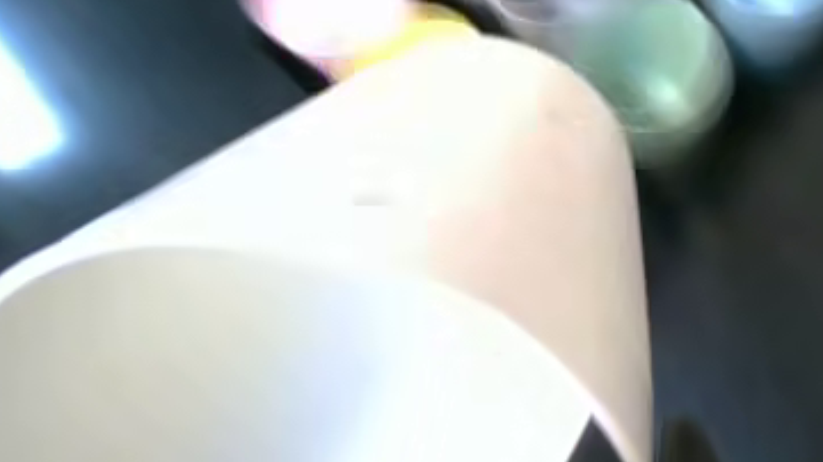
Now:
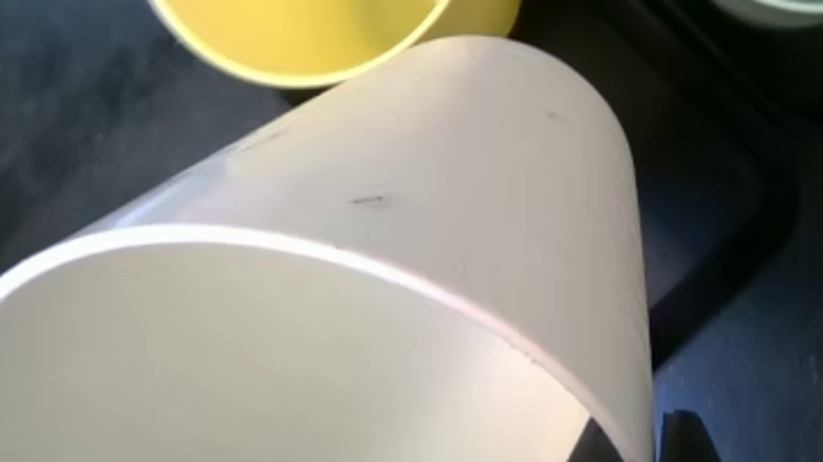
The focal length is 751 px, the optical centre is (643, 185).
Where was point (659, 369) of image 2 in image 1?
hidden
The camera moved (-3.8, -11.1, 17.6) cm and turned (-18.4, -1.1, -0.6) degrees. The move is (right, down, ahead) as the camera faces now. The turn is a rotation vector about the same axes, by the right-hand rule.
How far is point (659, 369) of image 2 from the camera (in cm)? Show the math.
In image 1: hidden, so can't triangulate
Estimated depth ≈ 23.1 cm
